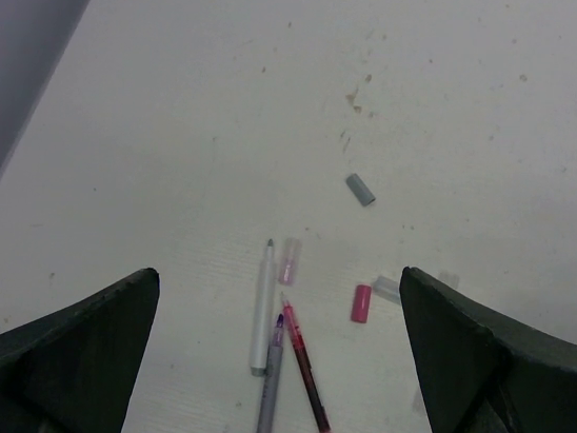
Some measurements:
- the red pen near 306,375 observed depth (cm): 32
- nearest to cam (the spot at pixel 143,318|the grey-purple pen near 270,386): spot at pixel 143,318
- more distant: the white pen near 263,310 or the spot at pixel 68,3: spot at pixel 68,3
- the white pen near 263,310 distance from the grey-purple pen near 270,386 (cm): 6
